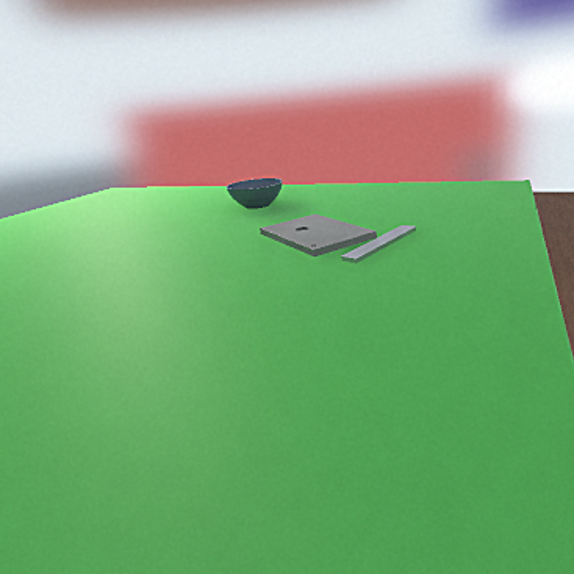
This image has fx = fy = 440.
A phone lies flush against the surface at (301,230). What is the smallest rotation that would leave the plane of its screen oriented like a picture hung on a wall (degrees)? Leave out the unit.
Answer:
90
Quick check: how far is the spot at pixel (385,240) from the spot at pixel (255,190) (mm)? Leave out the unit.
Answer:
302
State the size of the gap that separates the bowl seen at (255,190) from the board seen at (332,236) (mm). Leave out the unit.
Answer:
127
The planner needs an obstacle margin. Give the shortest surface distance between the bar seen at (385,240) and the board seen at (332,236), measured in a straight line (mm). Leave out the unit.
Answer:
10
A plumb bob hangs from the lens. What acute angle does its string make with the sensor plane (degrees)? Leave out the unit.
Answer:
23
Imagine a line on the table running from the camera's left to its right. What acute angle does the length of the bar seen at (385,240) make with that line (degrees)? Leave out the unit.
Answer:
46
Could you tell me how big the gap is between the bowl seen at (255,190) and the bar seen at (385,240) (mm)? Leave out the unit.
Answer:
271
